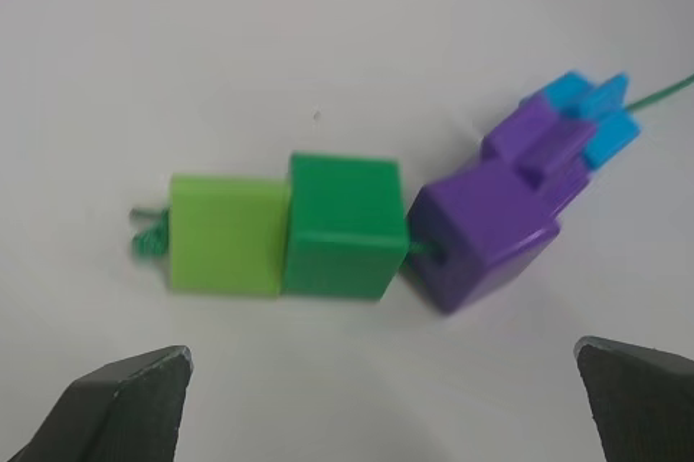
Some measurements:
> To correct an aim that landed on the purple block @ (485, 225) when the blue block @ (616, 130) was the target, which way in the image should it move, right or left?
Right
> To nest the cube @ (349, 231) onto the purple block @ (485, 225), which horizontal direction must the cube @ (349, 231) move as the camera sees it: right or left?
Right
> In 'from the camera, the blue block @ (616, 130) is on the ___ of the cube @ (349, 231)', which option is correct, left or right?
Right
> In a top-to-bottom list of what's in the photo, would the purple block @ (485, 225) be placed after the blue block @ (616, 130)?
Yes
